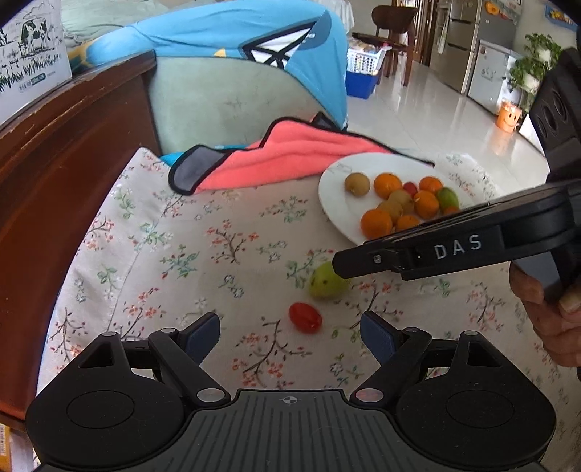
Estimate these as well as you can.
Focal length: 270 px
- Could you work out how the green fruit near [325, 284] must move to reach the white plate near [344, 208], in terms of the camera's left/right, up/down and forward/back? [m] Round it.
- 0.03 m to the right, then 0.07 m up, then 0.07 m forward
- So if the green fruit near [325, 284] were to go to where the red cherry tomato near [305, 317] is, what's that move in the camera's left/right, up/down and forward/back? [m] Round it.
- 0.02 m to the left, then 0.02 m down, then 0.01 m back
- Is a finger opening of 0.05 m too small for the red cherry tomato near [305, 317]?
- no
